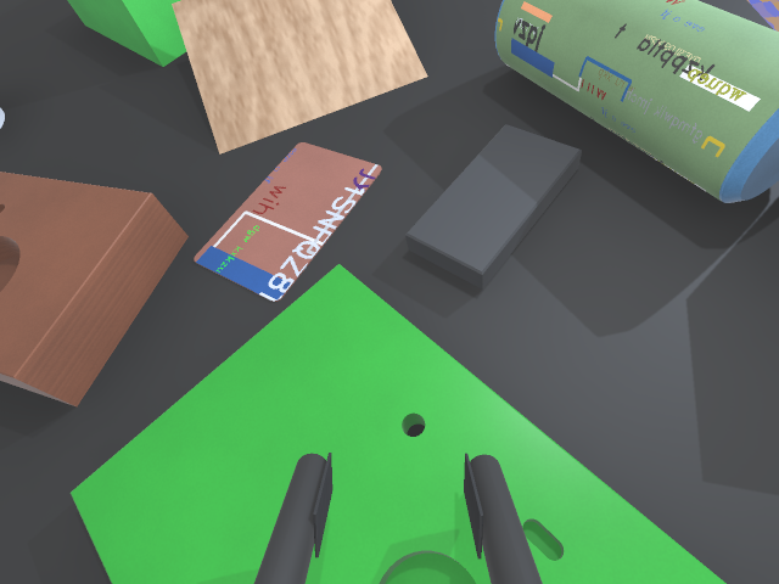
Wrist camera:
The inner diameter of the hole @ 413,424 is 8 millimetres.
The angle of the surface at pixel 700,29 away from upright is 79 degrees.
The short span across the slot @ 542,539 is 5 millimetres.
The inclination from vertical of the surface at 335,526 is 90 degrees.
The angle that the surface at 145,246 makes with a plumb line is 0 degrees.
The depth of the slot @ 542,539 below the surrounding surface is 5 millimetres.
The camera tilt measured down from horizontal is 56 degrees.
